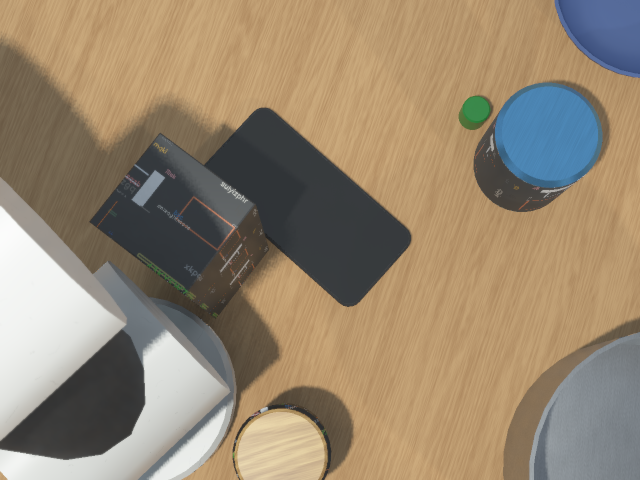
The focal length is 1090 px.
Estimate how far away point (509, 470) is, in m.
0.79
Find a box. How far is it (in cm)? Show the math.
Location: (185, 225)
Edge pixels: (152, 270), (222, 179)
Span in pixels = sqrt((222 - 152)**2 + (270 - 179)**2) = 115 px
Actual span ~ 6.7 cm
Distance from the camera = focal length * actual span / span in pixels = 1090 * 6.7 / 115 = 63.5 cm
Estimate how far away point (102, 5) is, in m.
0.87
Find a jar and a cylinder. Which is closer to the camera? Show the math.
Jar: at (282, 445), depth ~ 70.4 cm
Cylinder: at (474, 112), depth ~ 83.6 cm
Depths: 70.4 < 83.6
Closer: jar
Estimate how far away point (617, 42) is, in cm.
86.7
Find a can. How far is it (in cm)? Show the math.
Location: (537, 147)
Edge pixels: (499, 111), (572, 183)
Span in pixels = sqrt((572 - 499)**2 + (183 - 111)**2) = 103 px
Actual span ~ 7.0 cm
Distance from the camera = focal length * actual span / span in pixels = 1090 * 7.0 / 103 = 74.1 cm
